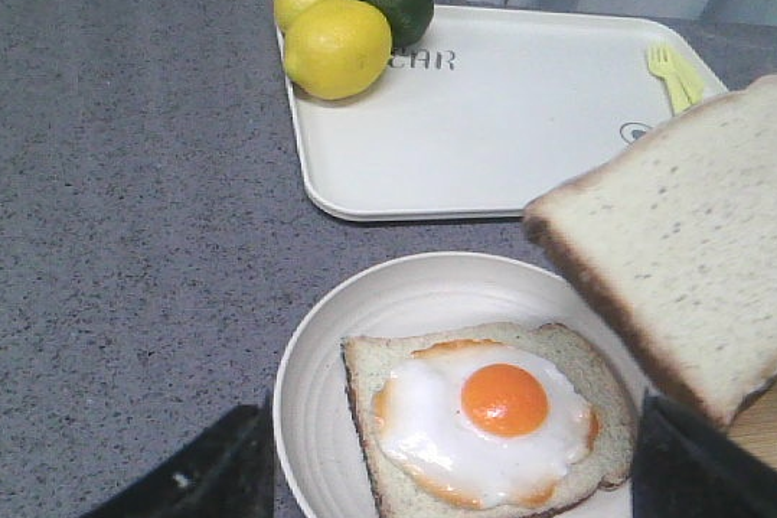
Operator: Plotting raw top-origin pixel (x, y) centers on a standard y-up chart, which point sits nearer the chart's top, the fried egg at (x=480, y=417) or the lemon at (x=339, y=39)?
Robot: the fried egg
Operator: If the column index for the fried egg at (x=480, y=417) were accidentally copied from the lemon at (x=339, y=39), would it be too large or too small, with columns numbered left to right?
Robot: too small
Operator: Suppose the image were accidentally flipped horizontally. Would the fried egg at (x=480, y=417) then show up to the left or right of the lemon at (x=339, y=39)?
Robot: left
